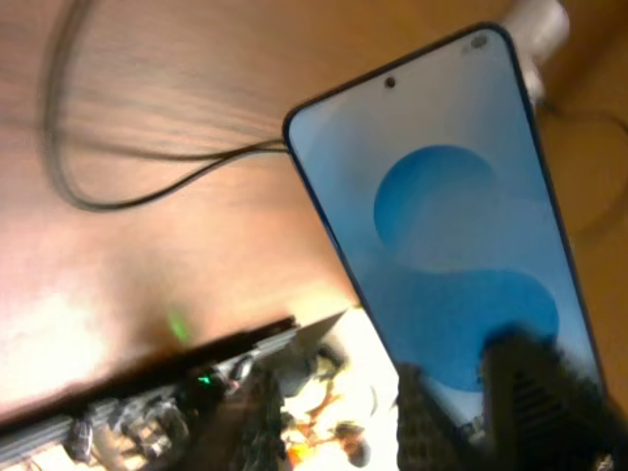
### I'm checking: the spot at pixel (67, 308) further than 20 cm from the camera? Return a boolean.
true

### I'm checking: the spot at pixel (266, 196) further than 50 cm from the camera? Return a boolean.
false

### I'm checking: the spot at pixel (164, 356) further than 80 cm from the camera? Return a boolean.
false

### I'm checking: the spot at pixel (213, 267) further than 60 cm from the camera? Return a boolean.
false

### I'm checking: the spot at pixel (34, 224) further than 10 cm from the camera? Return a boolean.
true

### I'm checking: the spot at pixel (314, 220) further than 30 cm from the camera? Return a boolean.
true

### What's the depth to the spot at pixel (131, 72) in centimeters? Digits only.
21.8

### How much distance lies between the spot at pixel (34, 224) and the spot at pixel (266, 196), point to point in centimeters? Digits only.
17.3

